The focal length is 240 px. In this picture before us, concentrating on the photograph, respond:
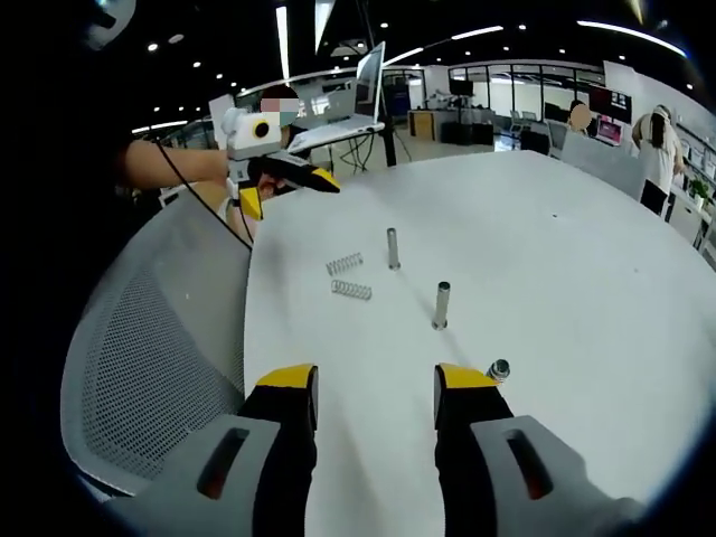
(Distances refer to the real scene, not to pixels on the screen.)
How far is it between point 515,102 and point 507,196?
5385mm

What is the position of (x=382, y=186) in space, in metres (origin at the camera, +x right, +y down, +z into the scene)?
(0.037, -0.201, 0.583)

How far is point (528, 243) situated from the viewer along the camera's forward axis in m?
0.324

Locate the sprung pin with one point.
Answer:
(498, 369)

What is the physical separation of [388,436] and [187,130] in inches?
229.25

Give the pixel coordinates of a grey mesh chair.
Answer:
[157, 346]

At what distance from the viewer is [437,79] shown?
13.517ft

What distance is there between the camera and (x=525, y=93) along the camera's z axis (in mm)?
3214

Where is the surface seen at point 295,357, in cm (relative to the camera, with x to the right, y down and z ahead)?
(-7.5, 9.7, 22.8)

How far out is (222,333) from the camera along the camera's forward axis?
258mm

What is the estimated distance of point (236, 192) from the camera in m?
0.264

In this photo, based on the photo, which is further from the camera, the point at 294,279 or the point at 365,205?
the point at 365,205

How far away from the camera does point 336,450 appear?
0.149 metres

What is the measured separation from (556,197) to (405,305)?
533 millimetres

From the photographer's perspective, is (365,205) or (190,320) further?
(365,205)

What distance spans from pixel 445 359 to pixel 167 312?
30.4 cm

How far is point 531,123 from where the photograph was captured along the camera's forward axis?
321.1 cm

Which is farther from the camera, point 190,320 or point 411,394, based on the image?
point 190,320

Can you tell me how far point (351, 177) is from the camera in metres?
0.681
